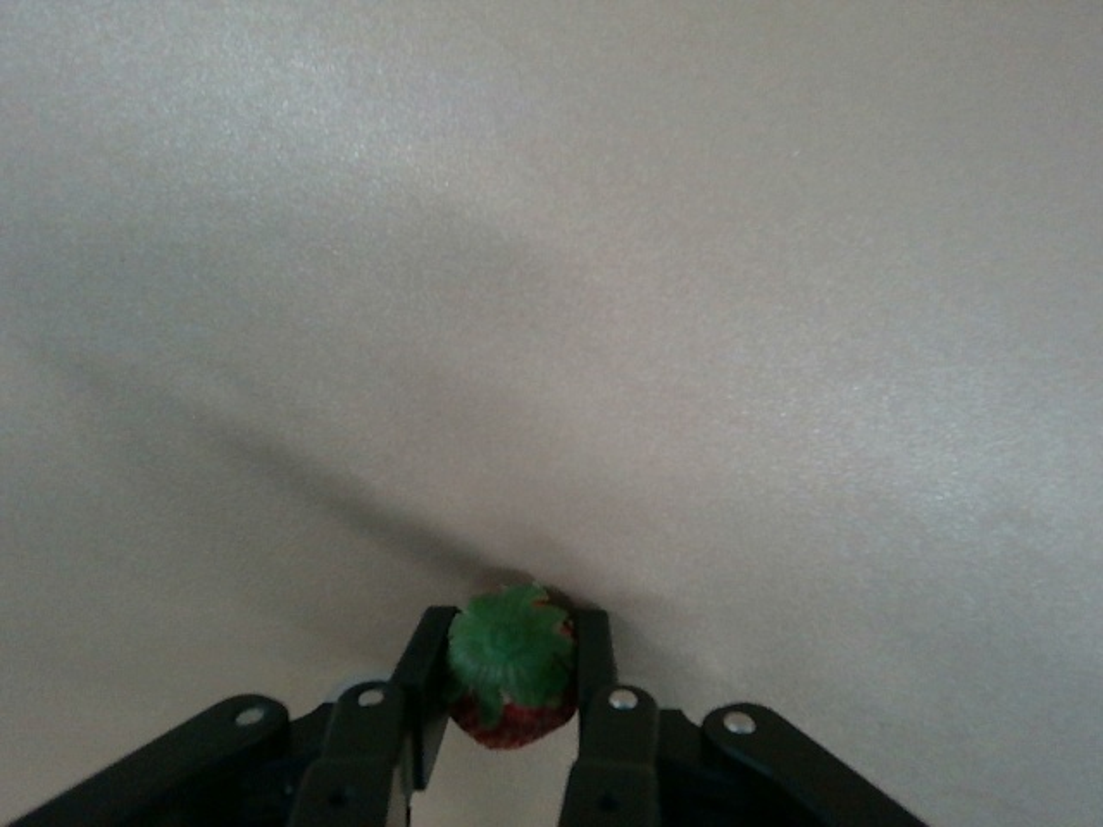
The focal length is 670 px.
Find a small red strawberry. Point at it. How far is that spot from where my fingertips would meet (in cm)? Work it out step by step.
Where the fingertips would meet: pixel (514, 673), depth ≈ 16.4 cm
Small red strawberry: pixel (510, 641), depth ≈ 13.5 cm
Ahead = object depth - fingertip depth = 13.5 - 16.4 = -2.9 cm
Right of the fingertips ≈ 0.1 cm
Down from the fingertips ≈ -1.8 cm
Straight-line distance = sqrt(ahead^2 + right^2 + down^2) = sqrt((-2.9)^2 + 0.1^2 + (-1.8)^2) = 3.4 cm
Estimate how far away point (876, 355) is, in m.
0.144
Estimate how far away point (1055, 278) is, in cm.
14.1
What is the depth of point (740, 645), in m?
0.152
